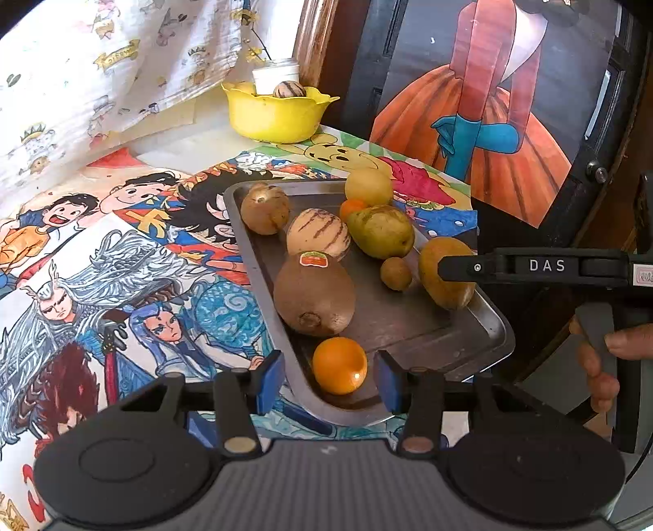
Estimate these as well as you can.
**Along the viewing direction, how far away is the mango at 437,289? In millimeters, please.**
About 240 millimeters.

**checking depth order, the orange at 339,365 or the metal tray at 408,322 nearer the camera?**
The orange.

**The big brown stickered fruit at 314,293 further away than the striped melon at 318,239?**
No.

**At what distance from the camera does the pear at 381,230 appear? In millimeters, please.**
About 262 millimeters.

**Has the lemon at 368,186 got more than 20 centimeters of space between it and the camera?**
Yes.

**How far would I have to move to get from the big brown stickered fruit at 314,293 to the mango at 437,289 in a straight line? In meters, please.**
About 0.115 meters.

